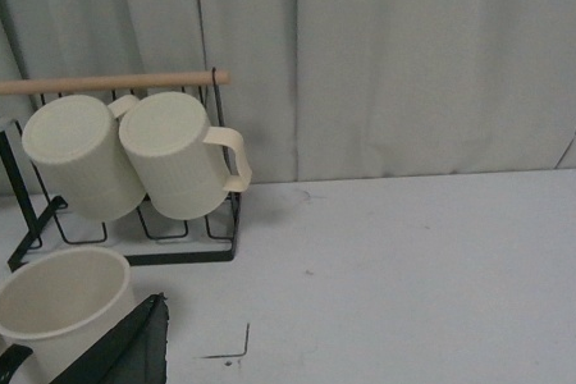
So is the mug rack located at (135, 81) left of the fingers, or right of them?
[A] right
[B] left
B
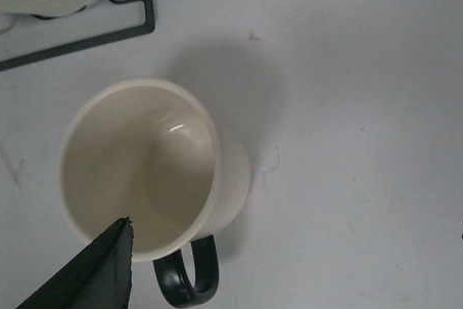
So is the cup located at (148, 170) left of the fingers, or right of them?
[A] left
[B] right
A
